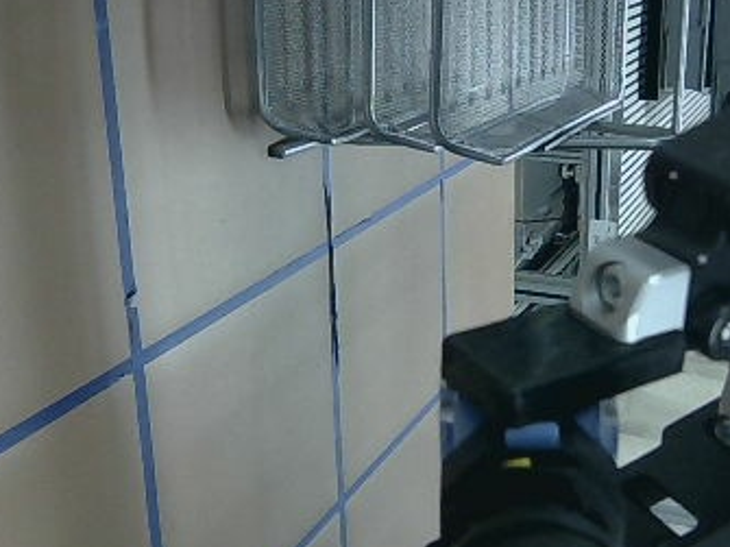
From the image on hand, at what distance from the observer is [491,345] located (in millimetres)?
182

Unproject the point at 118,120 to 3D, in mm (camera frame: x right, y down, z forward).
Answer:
(-140, -87, 588)

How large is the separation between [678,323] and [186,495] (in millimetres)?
565

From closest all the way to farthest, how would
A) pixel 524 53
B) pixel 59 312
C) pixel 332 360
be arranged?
pixel 59 312, pixel 524 53, pixel 332 360

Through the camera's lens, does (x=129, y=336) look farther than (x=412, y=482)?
No

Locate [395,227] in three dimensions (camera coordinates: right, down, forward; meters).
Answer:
(0.029, -0.043, 0.946)

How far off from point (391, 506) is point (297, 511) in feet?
0.641

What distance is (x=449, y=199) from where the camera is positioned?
1.063m

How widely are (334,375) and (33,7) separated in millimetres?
442

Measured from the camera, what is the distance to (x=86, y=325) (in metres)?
0.587

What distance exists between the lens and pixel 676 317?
0.589 ft

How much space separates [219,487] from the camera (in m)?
0.734

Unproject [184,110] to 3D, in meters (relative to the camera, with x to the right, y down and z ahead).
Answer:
(-0.113, -0.102, 0.640)

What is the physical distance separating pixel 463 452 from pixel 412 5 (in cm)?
49.7

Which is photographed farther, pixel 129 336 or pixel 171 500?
pixel 171 500

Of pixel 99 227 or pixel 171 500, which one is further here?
pixel 171 500

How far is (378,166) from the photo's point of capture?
0.896 meters

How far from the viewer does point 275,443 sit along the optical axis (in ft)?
2.624

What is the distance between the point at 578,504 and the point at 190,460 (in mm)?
534

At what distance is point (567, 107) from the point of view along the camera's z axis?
0.789 metres

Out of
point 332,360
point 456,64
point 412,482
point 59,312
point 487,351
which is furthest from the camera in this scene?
point 412,482

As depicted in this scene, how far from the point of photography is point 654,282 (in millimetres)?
173

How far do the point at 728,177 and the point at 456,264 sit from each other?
927 mm
